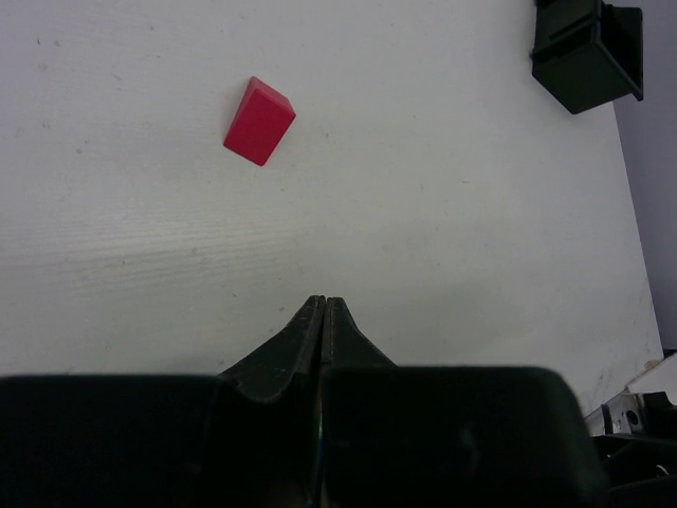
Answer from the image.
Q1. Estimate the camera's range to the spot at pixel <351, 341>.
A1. ~3.9 inches

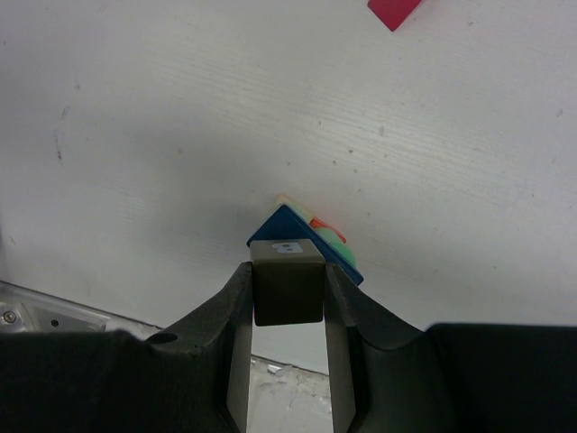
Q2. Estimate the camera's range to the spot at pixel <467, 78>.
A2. ~10.8 inches

